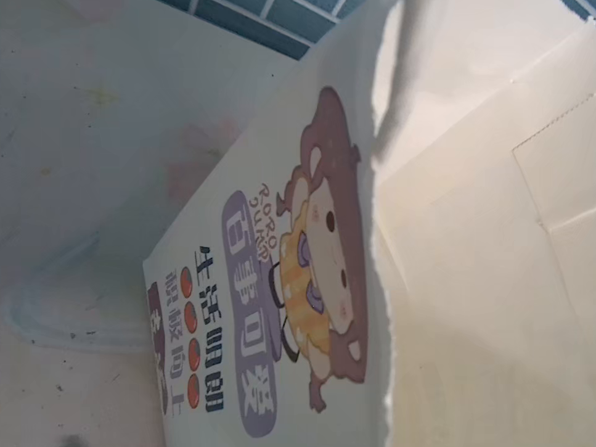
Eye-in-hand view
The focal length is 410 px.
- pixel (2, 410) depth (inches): 11
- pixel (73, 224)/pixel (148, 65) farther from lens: pixel (148, 65)
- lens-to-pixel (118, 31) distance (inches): 16
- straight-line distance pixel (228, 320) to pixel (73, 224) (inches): 8
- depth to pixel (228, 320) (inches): 7
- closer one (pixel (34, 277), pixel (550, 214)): pixel (550, 214)
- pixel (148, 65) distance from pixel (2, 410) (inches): 10
